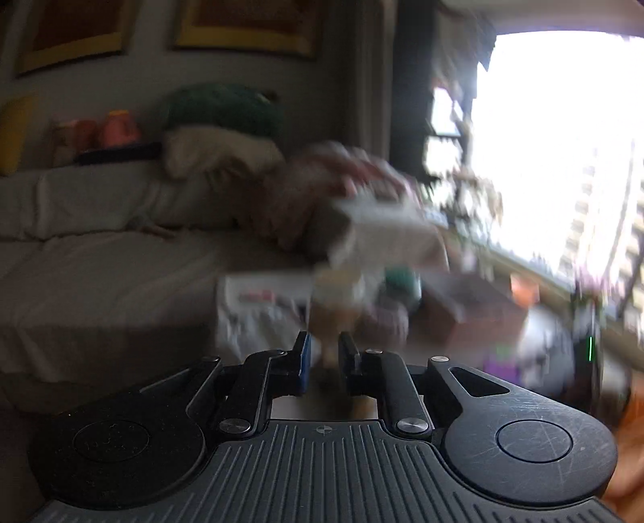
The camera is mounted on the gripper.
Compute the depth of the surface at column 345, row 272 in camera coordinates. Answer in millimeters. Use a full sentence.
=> Seen from the camera, the surface at column 345, row 272 lies at a depth of 443 mm.
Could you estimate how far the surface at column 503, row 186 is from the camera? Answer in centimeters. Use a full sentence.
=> The depth of the surface at column 503, row 186 is 237 cm.
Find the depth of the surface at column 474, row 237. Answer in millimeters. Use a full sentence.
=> The surface at column 474, row 237 has a depth from the camera of 2466 mm.
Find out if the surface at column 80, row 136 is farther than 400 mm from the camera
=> Yes.
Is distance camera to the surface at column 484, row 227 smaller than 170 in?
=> Yes.
